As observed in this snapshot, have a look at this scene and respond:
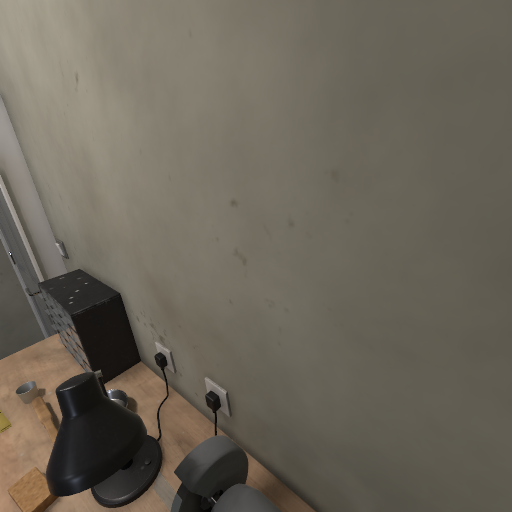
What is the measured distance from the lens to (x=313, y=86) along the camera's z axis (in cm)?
31.8

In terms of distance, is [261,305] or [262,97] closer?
[262,97]

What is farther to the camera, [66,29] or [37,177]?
[37,177]

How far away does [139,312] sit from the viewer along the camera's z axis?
3.108 feet

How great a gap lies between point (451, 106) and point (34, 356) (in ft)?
5.080

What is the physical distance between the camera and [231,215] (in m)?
0.481

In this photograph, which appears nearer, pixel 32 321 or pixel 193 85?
pixel 193 85

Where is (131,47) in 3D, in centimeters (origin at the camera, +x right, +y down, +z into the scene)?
(-21.7, -36.4, 50.6)

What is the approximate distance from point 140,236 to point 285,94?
53.9 cm

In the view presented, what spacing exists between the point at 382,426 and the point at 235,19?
0.578 m

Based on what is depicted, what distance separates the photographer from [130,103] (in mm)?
567

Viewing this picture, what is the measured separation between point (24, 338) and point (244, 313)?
254.0cm

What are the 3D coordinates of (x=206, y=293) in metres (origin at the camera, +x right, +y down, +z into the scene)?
(-0.106, 0.080, 0.622)

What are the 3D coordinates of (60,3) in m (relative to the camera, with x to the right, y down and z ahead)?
(-0.414, -0.535, 0.614)

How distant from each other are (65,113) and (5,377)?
1.005 metres

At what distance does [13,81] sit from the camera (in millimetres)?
998

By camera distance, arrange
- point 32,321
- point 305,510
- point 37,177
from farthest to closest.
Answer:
point 32,321 → point 37,177 → point 305,510

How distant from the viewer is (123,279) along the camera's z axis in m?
0.941

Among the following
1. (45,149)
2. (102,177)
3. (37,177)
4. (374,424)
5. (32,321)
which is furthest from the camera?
(32,321)

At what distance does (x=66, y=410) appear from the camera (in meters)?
0.406

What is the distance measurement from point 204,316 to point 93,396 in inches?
10.88

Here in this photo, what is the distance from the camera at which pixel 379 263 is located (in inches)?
13.28

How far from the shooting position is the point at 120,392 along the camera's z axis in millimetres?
932
